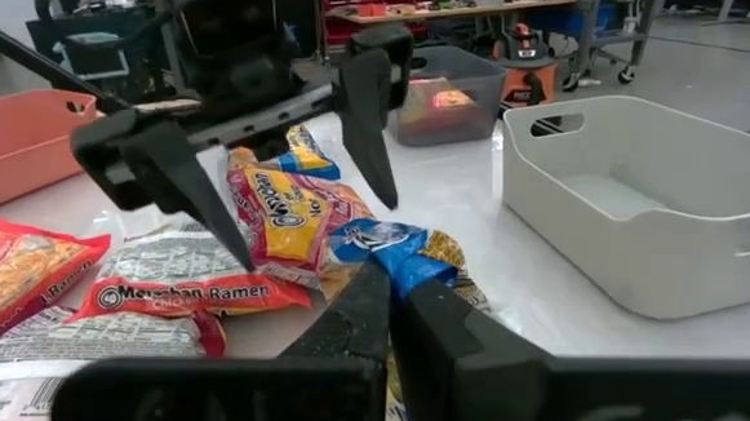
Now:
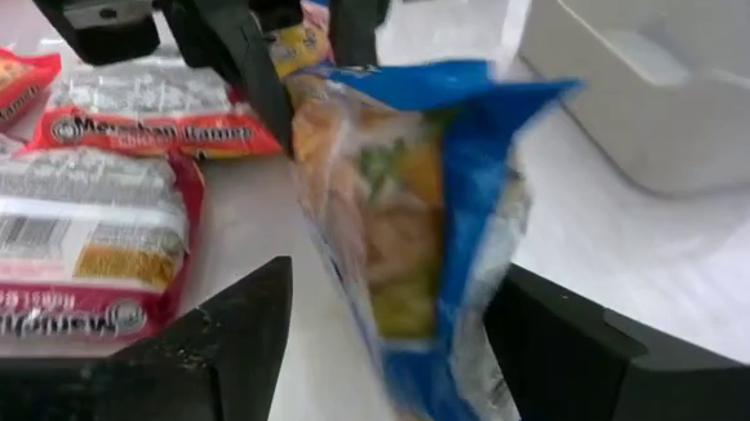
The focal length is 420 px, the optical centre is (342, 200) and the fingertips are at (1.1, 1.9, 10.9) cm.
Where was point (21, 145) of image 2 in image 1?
[71, 314]
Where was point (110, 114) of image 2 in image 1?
[148, 281]
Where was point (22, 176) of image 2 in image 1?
[70, 340]
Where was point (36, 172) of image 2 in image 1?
[82, 336]
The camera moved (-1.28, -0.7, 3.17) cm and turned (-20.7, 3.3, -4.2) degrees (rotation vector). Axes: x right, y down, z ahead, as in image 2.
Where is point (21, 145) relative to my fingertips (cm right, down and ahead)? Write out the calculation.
In image 1: (71, 314)
Lens distortion: small
Corrected for the turn = (71, 314) rotated by (20.7, -3.3, 4.2) degrees = (40, 140)
Shift in x = 40 − 21 = 19 px
Pixels from centre = 40 − 342 = -302 px
Depth = (focal length × move right − pixels from centre × move ahead) ÷ shift = (420 × (-1.28) − (-302) × 3.17) ÷ 19 = (-537.6 − (-957.34)) ÷ 19 = 419.74 ÷ 19 = 22.1 cm
Right of the camera ≈ -17.1 cm
Down from the camera ≈ -2.9 cm
From the fingertips = (right, down, depth) − fingertips = (-17.1, -2.9, 22.1) − (1.1, 1.9, 10.9) = (-18.2, -4.8, 11.2) cm
Between the fingers? no
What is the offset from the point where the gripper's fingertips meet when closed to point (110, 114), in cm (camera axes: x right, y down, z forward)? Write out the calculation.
In image 1: (148, 281)
Lens distortion: small
Corrected for the turn = (148, 281) rotated by (20.7, -3.3, 4.2) degrees = (117, 112)
Shift in x = 117 − 110 = 7 px, too small to triangulate
Estimated depth ≈ 22.4 cm
Right of the camera = (x − centre x) × depth ÷ focal length = (110 − 342) × 22.4 ÷ 420 = -12.4 cm
Down from the camera = (y − centre y) × depth ÷ focal length = (114 − 200) × 22.4 ÷ 420 = -4.6 cm
From the fingertips = (right, down, depth) − fingertips = (-12.4, -4.6, 22.4) − (1.1, 1.9, 10.9) = (-13.5, -6.5, 11.5) cm
Between the fingers? no
